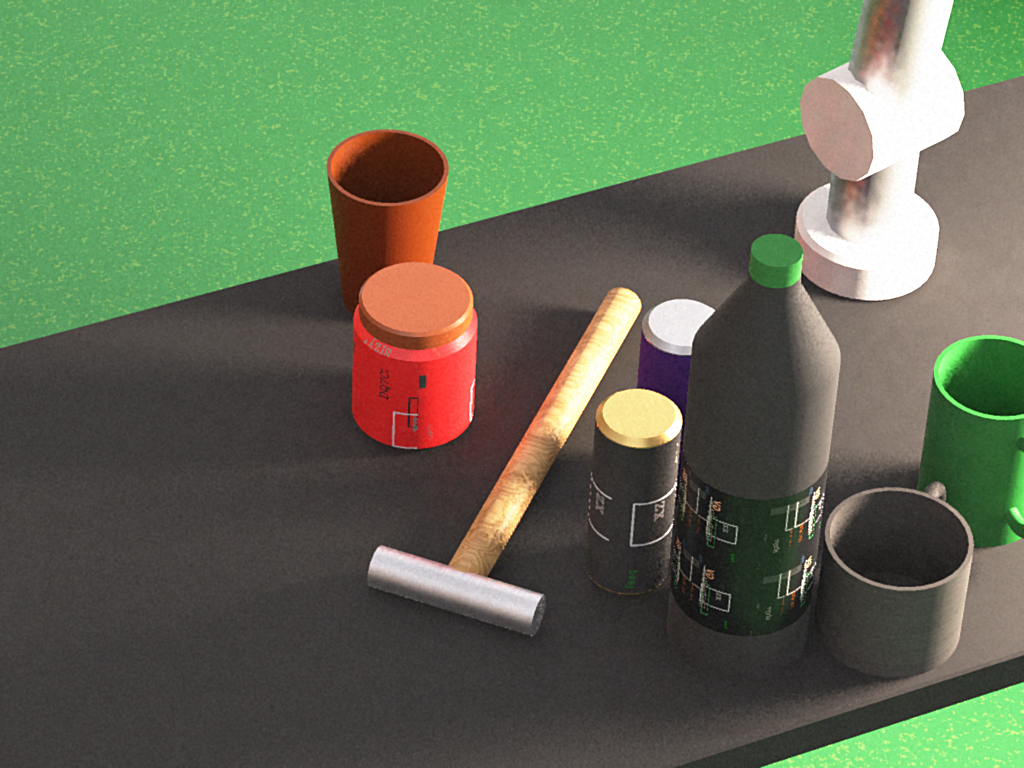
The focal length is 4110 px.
Where along the depth axis is the jar at x=414, y=356, counting from the camera? Round it. Spell it out. two hundred sixty-three centimetres
How much distance lies between the can at x=633, y=491 and the cup at x=384, y=203, point to point? Round it. Spell it out. twenty-nine centimetres
Between the hammer at x=512, y=494 and the jar at x=414, y=356, how far is it? Round it. Spell it out. eleven centimetres
What's the depth of the cup at x=384, y=203 in this frame? Round it. Spell it out. two hundred seventy centimetres
Determine whether the spot at pixel x=129, y=50 is located at a distance greater than 200 centimetres from the camera. True or false? true
farther from camera: the spot at pixel x=433, y=443 or the spot at pixel x=120, y=247? the spot at pixel x=120, y=247
How far is the spot at pixel x=259, y=514 from the spot at pixel x=395, y=582? Round it. Spell it out. twelve centimetres
Give me the range from the camera to the can at x=633, y=491. Round it. Spell it out. two hundred fifty-three centimetres
